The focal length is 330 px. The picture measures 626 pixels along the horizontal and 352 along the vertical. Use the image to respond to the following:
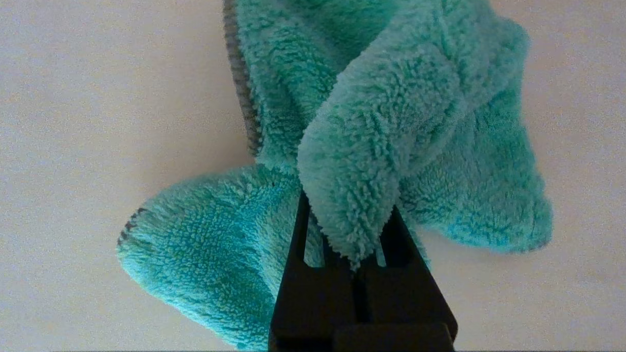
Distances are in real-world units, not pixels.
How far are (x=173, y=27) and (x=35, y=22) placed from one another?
5.5 cm

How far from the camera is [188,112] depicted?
0.142m

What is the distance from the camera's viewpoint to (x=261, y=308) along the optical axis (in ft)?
0.431

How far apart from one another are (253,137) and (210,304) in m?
0.066

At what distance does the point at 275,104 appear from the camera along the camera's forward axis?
0.120 meters

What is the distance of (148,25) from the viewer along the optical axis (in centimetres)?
14.0

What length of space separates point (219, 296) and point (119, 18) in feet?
0.399

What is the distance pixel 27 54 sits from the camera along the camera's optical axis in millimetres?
137

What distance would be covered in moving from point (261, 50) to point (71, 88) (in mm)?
86

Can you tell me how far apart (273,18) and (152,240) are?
9.0 cm

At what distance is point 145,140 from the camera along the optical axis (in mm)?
141

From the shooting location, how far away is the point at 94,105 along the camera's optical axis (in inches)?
5.48

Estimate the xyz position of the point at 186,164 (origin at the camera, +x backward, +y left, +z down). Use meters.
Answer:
(-0.142, 0.054, -0.005)

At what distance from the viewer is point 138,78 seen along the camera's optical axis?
0.140 meters

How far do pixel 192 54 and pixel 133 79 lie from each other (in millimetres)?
27

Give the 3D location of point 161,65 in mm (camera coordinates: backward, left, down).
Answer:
(-141, 64, -47)

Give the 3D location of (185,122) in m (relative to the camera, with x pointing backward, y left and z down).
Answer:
(-0.142, 0.054, -0.023)

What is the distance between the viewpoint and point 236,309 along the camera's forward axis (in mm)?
128
